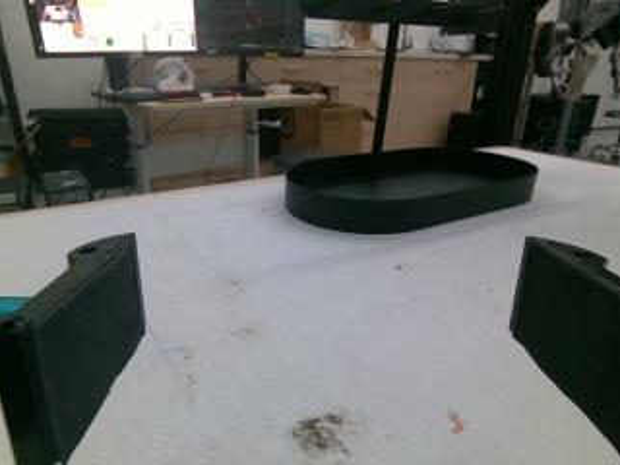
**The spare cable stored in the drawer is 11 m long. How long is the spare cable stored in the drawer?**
The spare cable is 11 m long.

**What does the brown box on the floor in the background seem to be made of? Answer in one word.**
Cardboard

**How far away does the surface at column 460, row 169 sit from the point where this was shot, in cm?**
57.2

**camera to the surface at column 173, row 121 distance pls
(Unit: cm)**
179.8

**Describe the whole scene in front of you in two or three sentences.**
Your two black gripper fingers frame a white tabletop marked with dark smudges and a small reddish spot. Toward the far side of the table stands a black, shallow oval tray with a thin post rising from it. Behind it is a workspace with a desk, screens, wooden cabinets and a cardboard box.

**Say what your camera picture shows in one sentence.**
A black, round-ended tray with an upright post sits on a stained white table, with two black gripper fingers in the foreground and a cluttered workspace behind.

